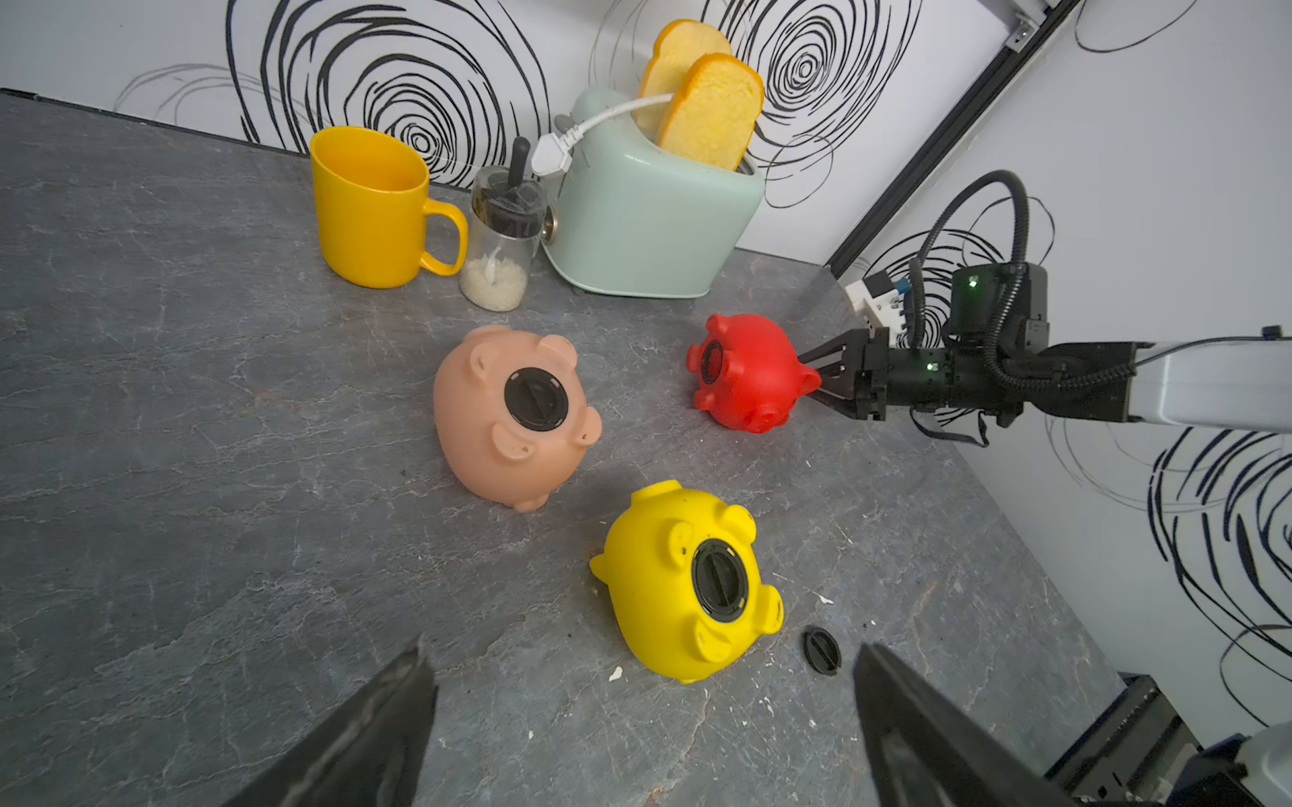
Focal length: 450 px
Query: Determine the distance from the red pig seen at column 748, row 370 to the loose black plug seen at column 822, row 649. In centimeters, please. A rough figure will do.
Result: approx. 24 centimeters
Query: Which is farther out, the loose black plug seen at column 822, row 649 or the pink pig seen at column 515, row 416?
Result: the loose black plug
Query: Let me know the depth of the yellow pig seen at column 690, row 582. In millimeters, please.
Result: approx. 268 millimeters
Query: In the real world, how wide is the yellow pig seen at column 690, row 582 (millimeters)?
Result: approx. 100 millimeters
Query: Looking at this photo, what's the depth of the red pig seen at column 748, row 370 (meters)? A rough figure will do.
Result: approx. 0.44 meters
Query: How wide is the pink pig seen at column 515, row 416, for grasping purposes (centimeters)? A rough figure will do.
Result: approx. 11 centimeters
